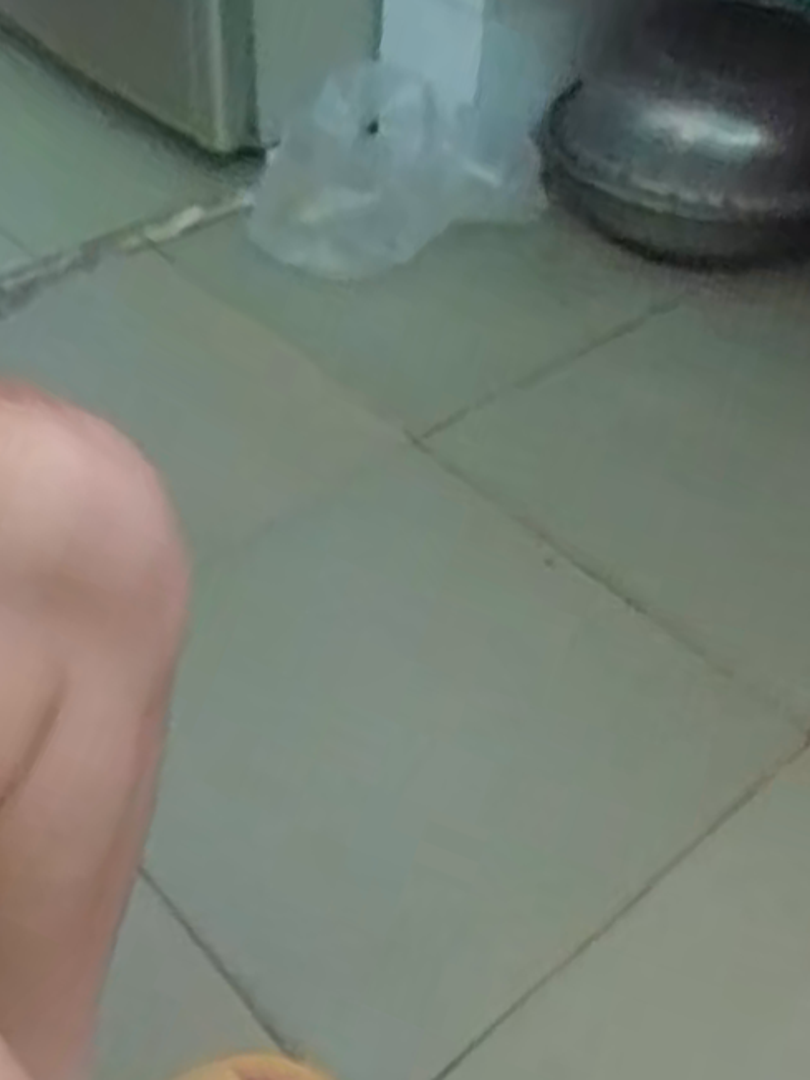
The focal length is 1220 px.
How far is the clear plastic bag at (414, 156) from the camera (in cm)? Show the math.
Endpoints: (253, 195), (546, 197)
True span ≈ 27.9 cm
Apparent span = √((546 - 253)² + (197 - 195)²) = 293 px
Depth = focal length · true span / apparent span = 1220 · 27.9 / 293 = 116.2 cm
